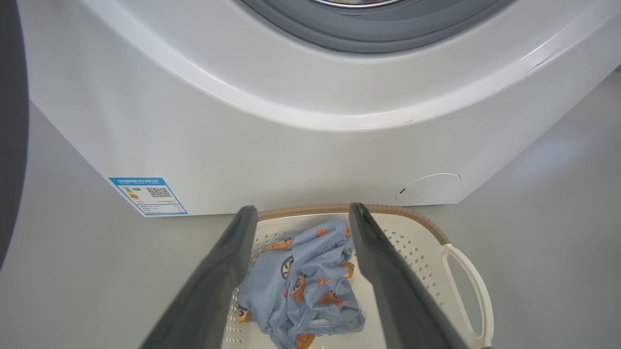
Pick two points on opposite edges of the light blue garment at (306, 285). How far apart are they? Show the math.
Real span ~ 12.2 cm
Opposite edges: (238, 304), (343, 275)
Apparent span = sqrt((343 - 238)**2 + (304 - 275)**2) = 109 px
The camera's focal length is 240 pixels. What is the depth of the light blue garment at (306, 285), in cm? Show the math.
Depth = focal length * real span / apparent span = 240 * 12.2 / 109 = 26.9 cm
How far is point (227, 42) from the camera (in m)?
0.177
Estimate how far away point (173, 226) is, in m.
0.369
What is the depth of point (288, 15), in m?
0.171
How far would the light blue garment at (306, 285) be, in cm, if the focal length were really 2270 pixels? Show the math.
Depth = focal length * real span / apparent span = 2270 * 12.2 / 109 = 254.1 cm
